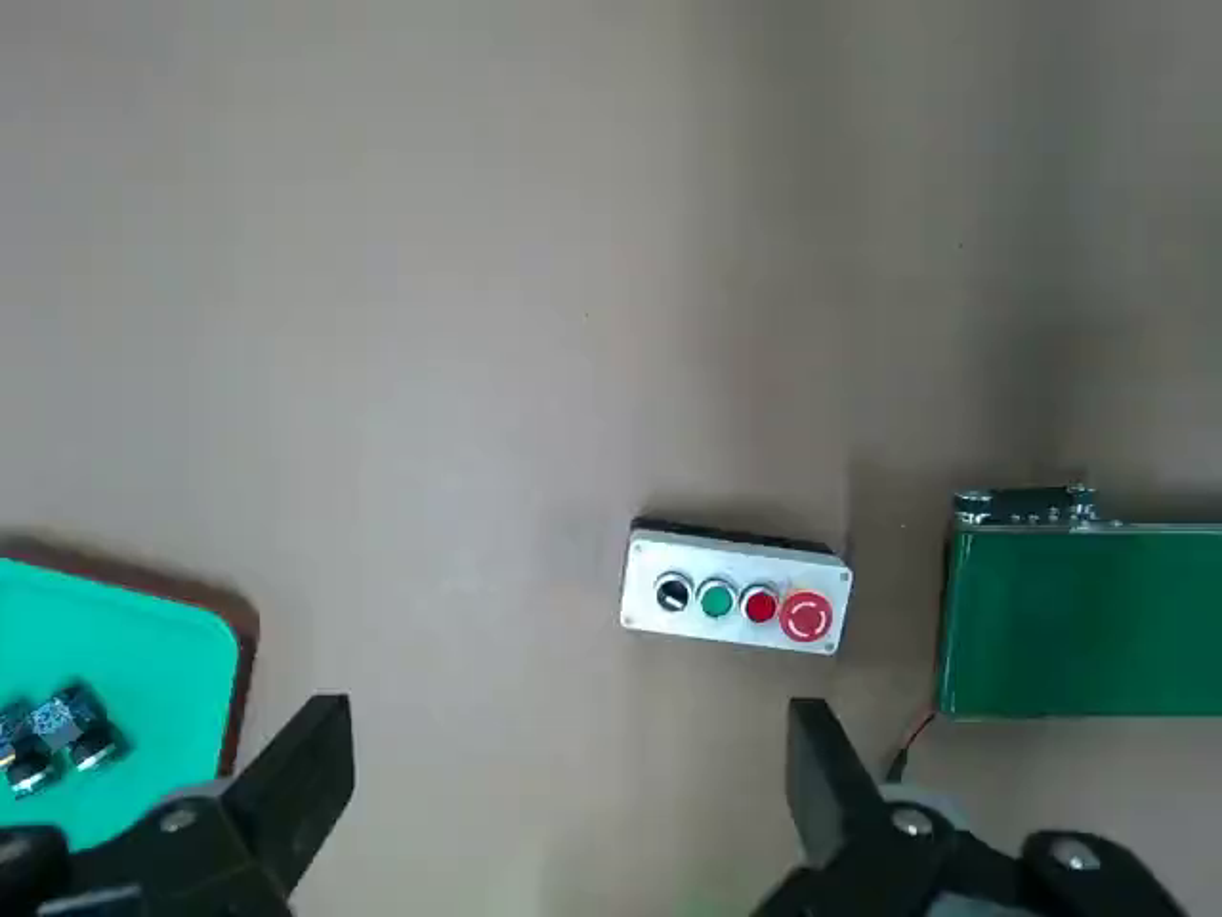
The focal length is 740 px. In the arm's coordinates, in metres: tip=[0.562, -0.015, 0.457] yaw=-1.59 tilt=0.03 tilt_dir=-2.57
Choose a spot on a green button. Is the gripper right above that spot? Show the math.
Green button: pixel (715, 597)
Going straight down, the gripper lands at: (603, 444)
Error right in the picture ≈ 0.083 m
Error up in the picture ≈ -0.105 m
Picture right, in the arm's axes = (cos(yaw), sin(yaw)) = (cos(-1.59), sin(-1.59)) = (-0.019, -1.000)
Picture up, in the arm's axes = (-sin(yaw), cos(yaw)) = (1.000, -0.019)
Move = error right × picture right + error up × picture up = 0.083 × (-0.019, -1.000) + (-0.105) × (1.000, -0.019) = (-0.107, -0.081) m
New position = tip + move = (0.562, -0.015) + (-0.107, -0.081) = (0.455, -0.096) m
Distance to move = √((-0.107)² + (-0.081)²) = 0.134 m
Lined up (within 0.02 m)? 0.134 ≥ 0.02, so no
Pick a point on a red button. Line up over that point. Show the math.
Red button: pixel (804, 612)
Going straight down, the gripper lands at: (603, 444)
Error right in the picture ≈ 0.149 m
Error up in the picture ≈ -0.115 m
Picture right, in the arm's axes = (cos(yaw), sin(yaw)) = (cos(-1.59), sin(-1.59)) = (-0.019, -1.000)
Picture up, in the arm's axes = (-sin(yaw), cos(yaw)) = (1.000, -0.019)
Move = error right × picture right + error up × picture up = 0.149 × (-0.019, -1.000) + (-0.115) × (1.000, -0.019) = (-0.118, -0.147) m
New position = tip + move = (0.562, -0.015) + (-0.118, -0.147) = (0.444, -0.162) m
Distance to move = √((-0.118)² + (-0.147)²) = 0.189 m
Lined up already (within 0.02 m)? 0.189 ≥ 0.02, so no
